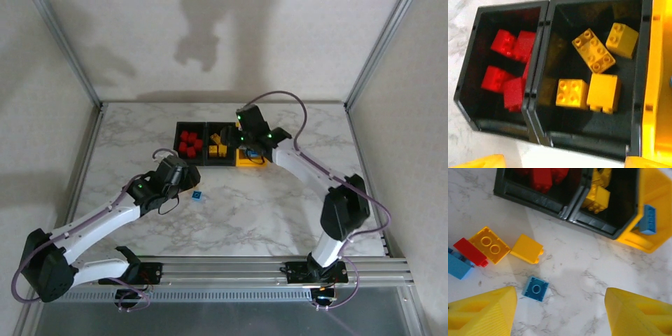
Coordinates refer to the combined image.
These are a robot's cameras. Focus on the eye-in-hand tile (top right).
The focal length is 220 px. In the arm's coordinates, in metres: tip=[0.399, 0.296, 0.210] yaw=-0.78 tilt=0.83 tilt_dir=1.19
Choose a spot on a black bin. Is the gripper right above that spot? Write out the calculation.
Black bin: pixel (466, 93)
Going straight down, the gripper lands at: (629, 159)
Gap right in the image: about -0.202 m
Gap up in the image: about 0.085 m
Image right, in the arm's axes = (cos(yaw), sin(yaw)) = (cos(-0.78), sin(-0.78)) = (0.711, -0.703)
Image up, in the arm's axes = (-sin(yaw), cos(yaw)) = (0.703, 0.711)
Move = gap right * image right + gap up * image up = -0.202 * (0.711, -0.703) + 0.085 * (0.703, 0.711) = (-0.084, 0.202) m
New position = tip + move = (0.399, 0.296) + (-0.084, 0.202) = (0.315, 0.498) m
Length of the move = sqrt((-0.084)^2 + 0.202^2) = 0.219 m
Lined up (within 0.02 m)? 0.219 >= 0.02, so no
